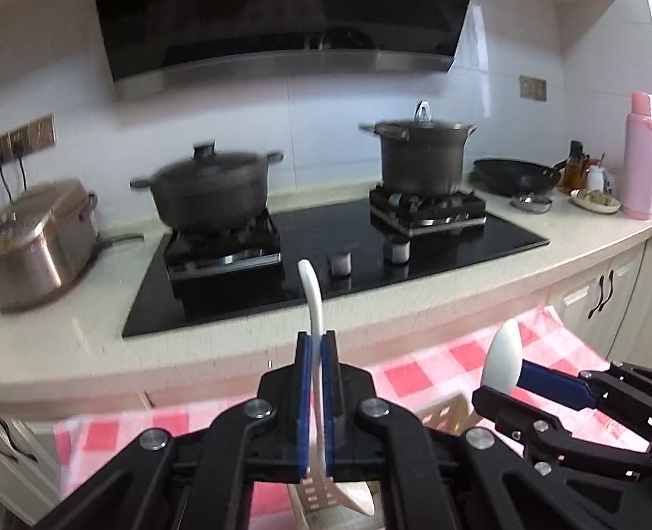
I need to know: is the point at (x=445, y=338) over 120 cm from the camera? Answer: no
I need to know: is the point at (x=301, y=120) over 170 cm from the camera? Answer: no
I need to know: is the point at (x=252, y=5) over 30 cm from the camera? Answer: yes
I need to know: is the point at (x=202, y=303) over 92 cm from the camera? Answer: no
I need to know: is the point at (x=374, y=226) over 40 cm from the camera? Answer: yes
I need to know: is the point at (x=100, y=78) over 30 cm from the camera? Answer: yes
